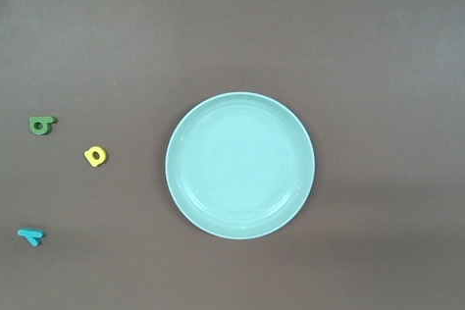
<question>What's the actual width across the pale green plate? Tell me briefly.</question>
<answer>Best guess: 19.7 centimetres.</answer>
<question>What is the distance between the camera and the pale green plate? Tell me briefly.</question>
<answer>Around 52.1 centimetres.</answer>
